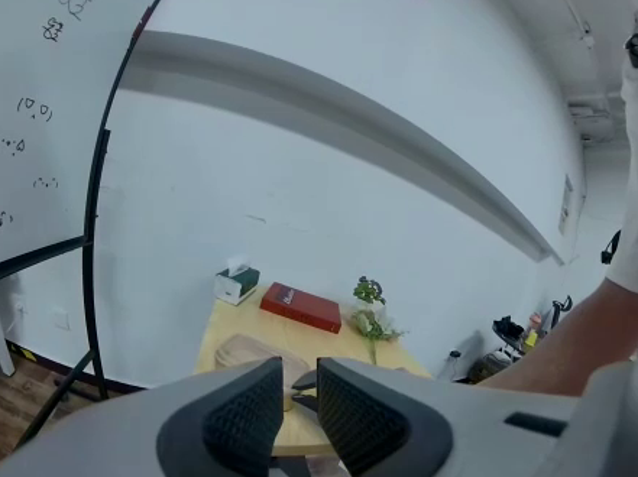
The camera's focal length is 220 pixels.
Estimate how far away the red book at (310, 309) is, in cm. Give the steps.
True size ≈ 24.5 cm
Edges: (265, 294), (340, 319)
Size in the image = √((340 - 265)² + (319 - 294)²) = 79 px
Distance = focal length · true size / size in the image = 220 · 24.5 / 79 = 68.2 cm
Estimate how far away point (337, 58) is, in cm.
53.2
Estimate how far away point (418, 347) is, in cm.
119.4
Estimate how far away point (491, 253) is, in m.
1.154
